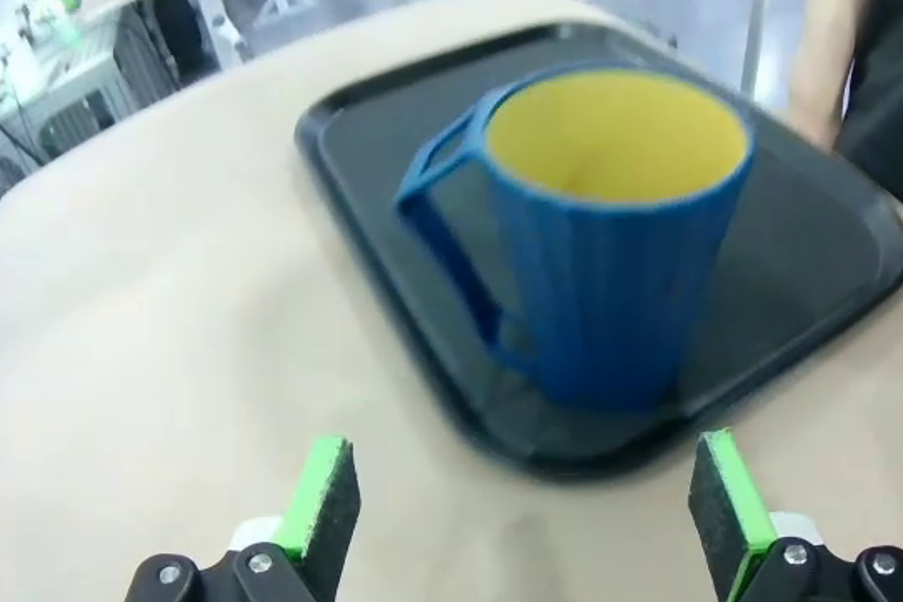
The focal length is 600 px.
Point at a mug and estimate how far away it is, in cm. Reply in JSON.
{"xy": [597, 245], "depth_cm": 15.5}
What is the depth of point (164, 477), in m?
0.232
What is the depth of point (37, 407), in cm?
25.9
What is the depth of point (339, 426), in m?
0.246
